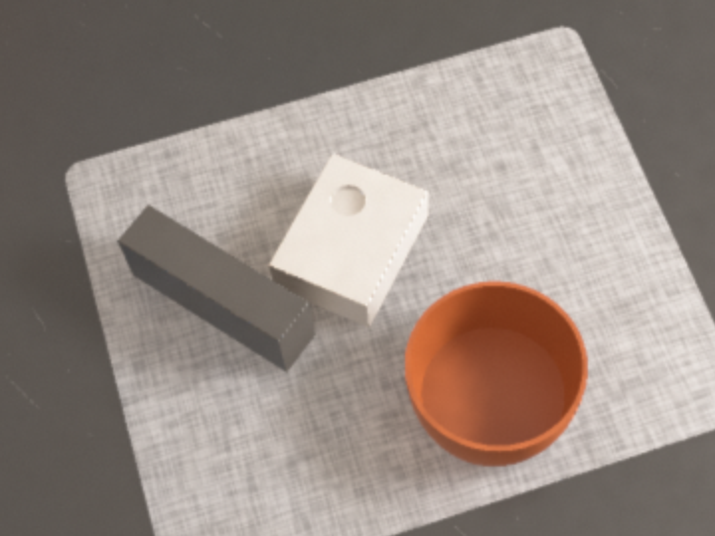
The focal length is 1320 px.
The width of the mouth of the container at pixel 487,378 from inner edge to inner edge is 121 millimeters.
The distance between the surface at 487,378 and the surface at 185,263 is 237 millimeters.
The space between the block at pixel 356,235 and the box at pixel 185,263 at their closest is 15 millimeters.
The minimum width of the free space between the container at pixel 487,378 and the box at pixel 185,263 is 78 millimeters.
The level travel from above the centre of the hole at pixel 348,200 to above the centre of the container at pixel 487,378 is 181 millimeters.
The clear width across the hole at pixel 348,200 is 27 millimeters.
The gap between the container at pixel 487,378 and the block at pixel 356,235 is 45 millimeters.
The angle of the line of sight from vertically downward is 27°.
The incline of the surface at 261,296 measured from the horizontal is 0°.
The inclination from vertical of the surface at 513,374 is 90°.
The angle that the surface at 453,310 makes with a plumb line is 5°.
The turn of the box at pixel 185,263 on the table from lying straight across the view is 35°.
